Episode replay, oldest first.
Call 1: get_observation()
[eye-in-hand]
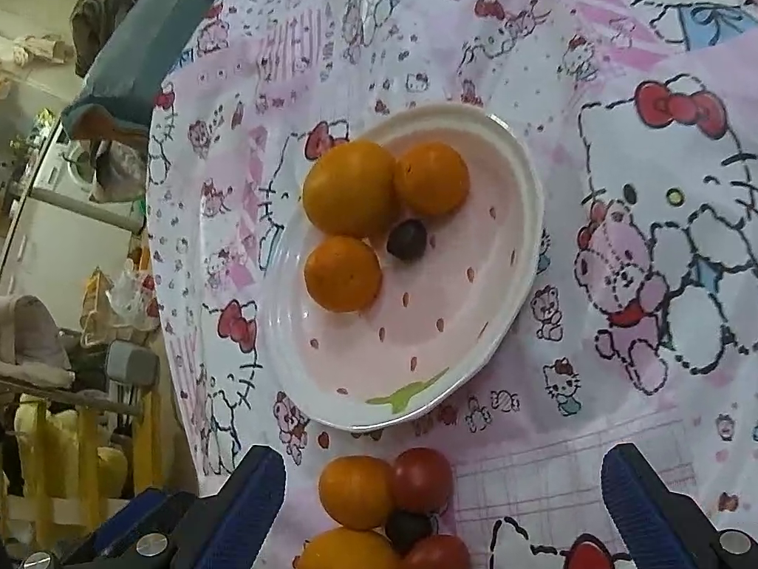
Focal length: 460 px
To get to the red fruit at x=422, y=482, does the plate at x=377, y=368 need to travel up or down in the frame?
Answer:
down
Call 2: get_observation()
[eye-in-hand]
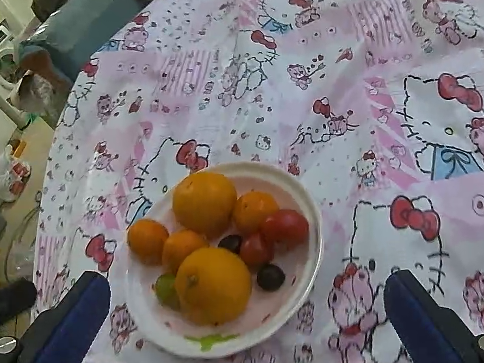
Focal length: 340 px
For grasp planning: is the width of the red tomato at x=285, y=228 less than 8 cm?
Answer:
yes
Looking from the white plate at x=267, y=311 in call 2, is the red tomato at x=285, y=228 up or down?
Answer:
up
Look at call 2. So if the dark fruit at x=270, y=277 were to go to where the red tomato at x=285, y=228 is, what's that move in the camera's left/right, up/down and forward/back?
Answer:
1.2 cm to the right / 4.1 cm up / 0.2 cm forward
